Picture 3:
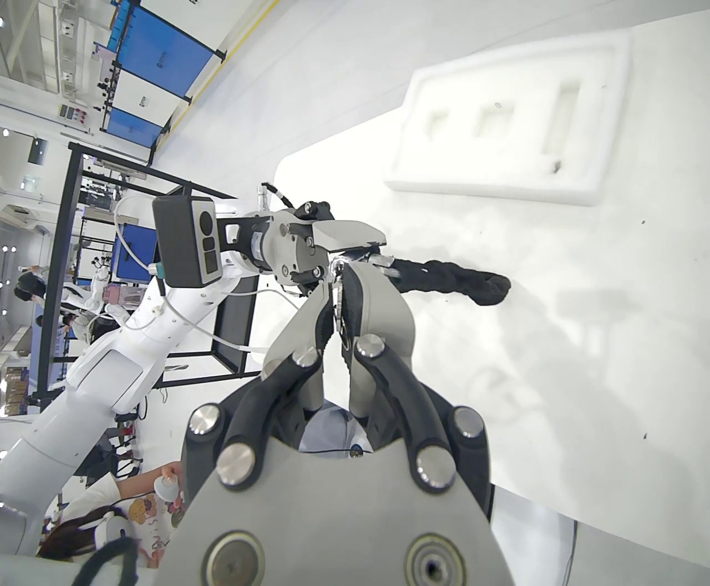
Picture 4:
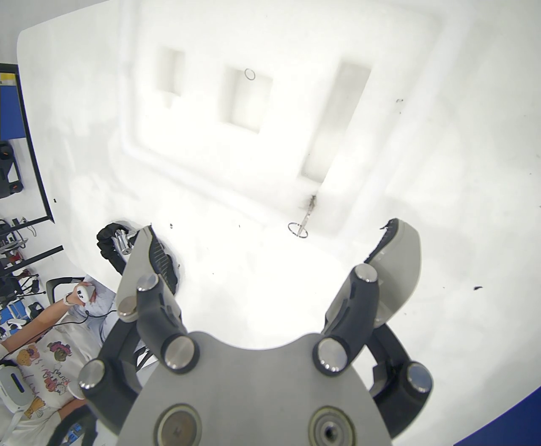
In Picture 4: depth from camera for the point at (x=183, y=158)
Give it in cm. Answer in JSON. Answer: {"result_cm": 22.7}
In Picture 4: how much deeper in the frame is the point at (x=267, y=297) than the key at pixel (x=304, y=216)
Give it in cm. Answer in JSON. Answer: {"result_cm": 10.7}
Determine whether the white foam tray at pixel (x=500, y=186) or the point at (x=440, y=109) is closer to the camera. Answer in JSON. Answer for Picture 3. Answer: {"result": "white foam tray at pixel (x=500, y=186)"}
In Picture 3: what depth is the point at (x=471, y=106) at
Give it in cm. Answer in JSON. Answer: {"result_cm": 38.5}
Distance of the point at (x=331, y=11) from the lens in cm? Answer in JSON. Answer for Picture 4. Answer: {"result_cm": 13.2}
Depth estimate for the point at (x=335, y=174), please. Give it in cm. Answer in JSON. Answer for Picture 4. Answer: {"result_cm": 17.4}
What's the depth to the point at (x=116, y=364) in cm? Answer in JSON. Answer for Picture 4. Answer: {"result_cm": 7.0}
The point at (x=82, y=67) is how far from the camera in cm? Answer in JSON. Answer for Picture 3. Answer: {"result_cm": 327.5}
